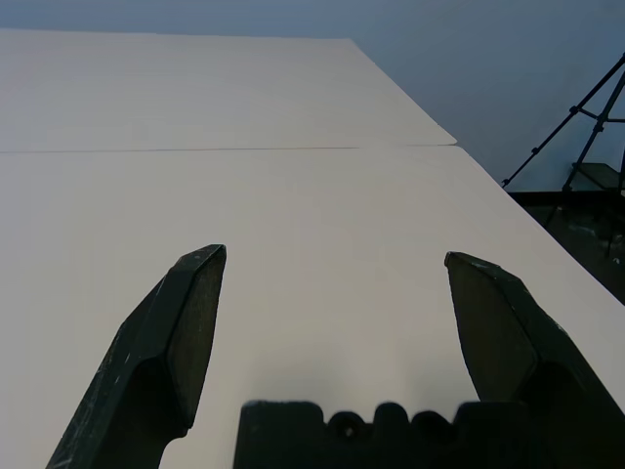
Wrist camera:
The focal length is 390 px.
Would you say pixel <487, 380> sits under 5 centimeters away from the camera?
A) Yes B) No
B)
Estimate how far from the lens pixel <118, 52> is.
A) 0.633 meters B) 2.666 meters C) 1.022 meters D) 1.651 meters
A)
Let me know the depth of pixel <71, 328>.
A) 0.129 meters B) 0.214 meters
B)
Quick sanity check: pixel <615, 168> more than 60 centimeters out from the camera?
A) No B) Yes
B)
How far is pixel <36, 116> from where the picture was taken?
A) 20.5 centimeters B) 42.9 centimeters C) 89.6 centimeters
B)
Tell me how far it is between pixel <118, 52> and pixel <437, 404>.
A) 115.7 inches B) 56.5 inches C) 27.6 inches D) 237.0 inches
C)
